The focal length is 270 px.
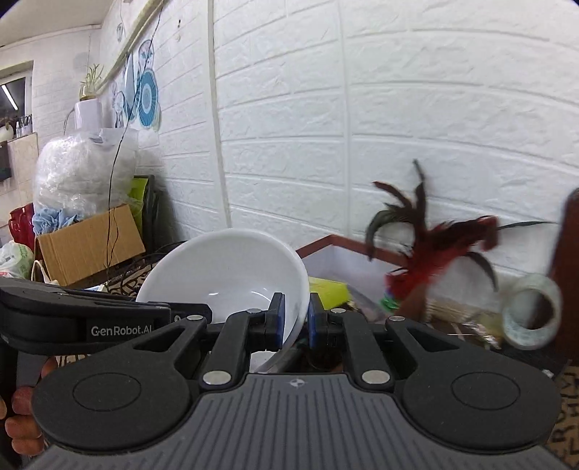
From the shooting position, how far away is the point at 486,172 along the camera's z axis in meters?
0.268

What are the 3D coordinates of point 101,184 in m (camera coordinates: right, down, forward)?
(-0.614, -0.156, 0.674)

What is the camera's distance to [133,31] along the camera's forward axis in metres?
0.671

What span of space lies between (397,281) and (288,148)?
287 millimetres

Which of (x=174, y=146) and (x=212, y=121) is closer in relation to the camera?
(x=212, y=121)

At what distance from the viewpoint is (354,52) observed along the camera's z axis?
320mm

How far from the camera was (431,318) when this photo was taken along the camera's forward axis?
0.348 metres

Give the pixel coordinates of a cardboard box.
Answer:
(90,242)

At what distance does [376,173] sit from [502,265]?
8.83 inches

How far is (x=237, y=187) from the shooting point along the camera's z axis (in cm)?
58.8

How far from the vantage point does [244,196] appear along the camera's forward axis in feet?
1.917

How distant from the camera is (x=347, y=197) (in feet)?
1.369

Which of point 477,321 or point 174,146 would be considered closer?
point 477,321

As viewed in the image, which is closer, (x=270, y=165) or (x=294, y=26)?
(x=294, y=26)

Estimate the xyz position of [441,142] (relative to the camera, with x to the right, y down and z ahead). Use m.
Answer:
(0.183, -0.117, 0.295)

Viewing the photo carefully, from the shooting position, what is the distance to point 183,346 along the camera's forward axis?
67 mm

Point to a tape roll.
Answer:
(530, 315)

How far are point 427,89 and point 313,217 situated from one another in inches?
11.20

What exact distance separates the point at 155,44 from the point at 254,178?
2.212 feet
